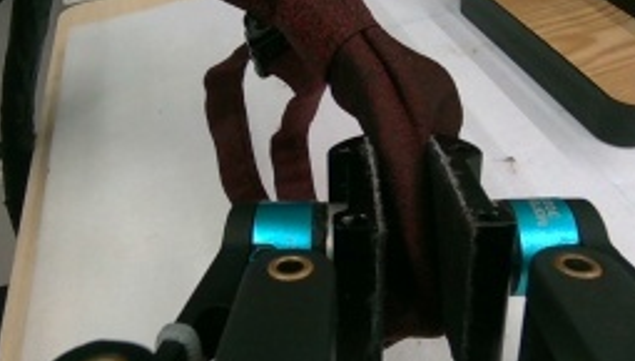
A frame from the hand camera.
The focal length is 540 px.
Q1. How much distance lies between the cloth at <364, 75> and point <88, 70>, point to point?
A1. 15.2 inches.

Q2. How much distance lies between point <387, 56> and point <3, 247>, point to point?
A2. 50.0 inches.

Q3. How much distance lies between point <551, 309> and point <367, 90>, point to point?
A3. 1.9 inches.

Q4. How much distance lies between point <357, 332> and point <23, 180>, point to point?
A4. 13.6 inches.

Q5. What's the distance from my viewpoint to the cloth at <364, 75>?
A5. 3.7 inches.

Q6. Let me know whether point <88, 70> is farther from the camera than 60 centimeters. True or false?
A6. False.

